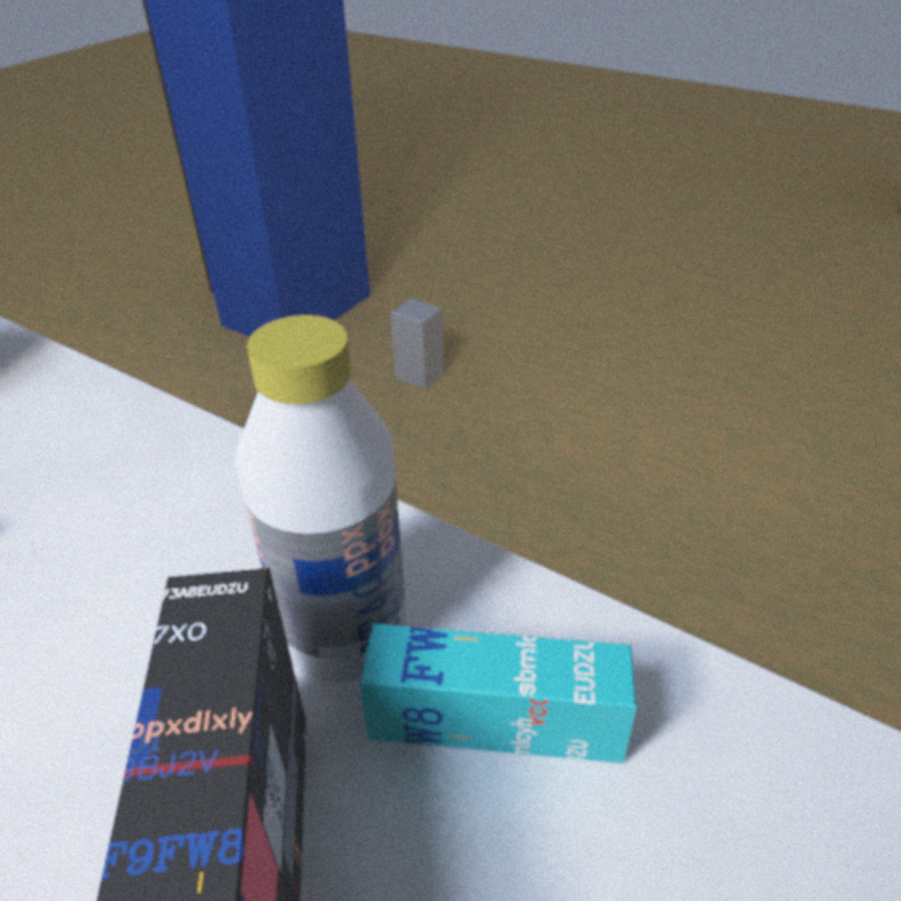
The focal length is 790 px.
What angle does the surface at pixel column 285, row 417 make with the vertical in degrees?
approx. 26°
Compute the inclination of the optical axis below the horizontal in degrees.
approx. 40°
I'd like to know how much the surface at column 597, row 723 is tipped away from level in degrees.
approx. 90°
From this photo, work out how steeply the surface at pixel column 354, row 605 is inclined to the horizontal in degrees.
approx. 90°
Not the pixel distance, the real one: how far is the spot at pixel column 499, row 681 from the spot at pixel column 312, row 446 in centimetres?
approx. 10.0 cm
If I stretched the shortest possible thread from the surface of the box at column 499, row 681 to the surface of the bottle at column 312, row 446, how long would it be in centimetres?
approx. 0.5 cm
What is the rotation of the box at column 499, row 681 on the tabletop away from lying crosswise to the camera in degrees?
approx. 6°
